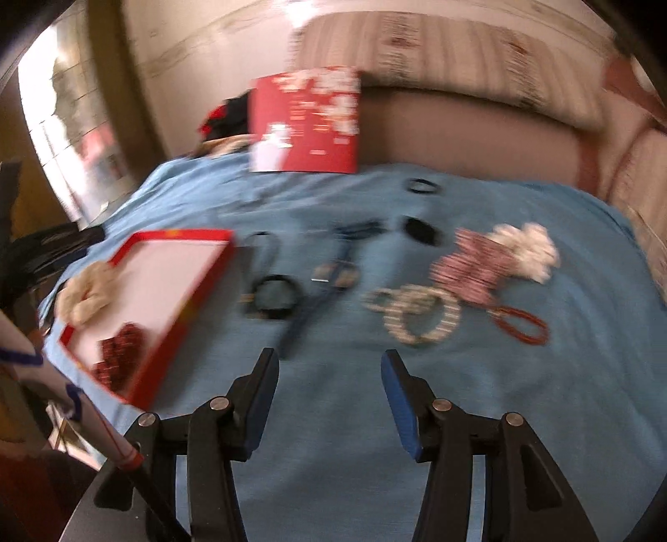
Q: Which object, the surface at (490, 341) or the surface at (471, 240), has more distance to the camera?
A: surface at (471, 240)
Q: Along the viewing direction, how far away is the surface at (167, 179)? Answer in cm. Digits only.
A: 60.0
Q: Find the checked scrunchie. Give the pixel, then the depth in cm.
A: (471, 267), 24.2 cm
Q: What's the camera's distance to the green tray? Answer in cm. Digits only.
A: Not in the image.
